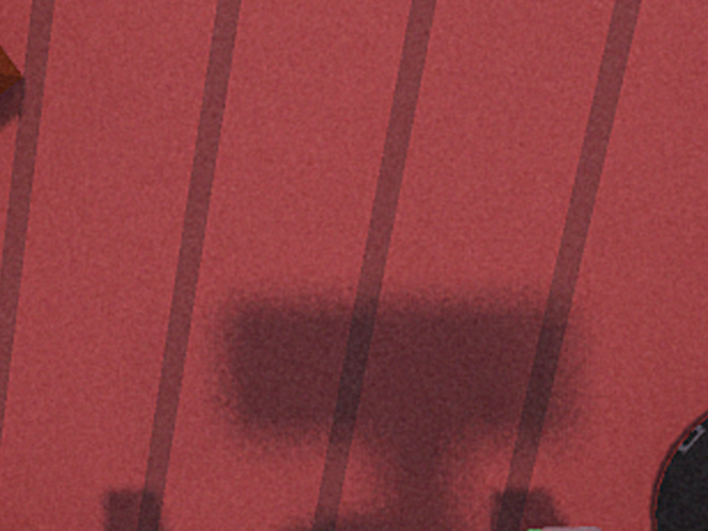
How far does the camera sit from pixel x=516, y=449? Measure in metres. 0.192 metres
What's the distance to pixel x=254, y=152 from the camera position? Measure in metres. 0.182 metres
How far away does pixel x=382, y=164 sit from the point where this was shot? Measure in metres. 0.183 metres
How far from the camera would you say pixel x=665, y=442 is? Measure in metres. 0.192 metres
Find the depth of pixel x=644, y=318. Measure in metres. 0.188 metres
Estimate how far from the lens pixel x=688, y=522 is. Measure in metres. 0.173 metres
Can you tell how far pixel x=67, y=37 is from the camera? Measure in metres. 0.178 metres
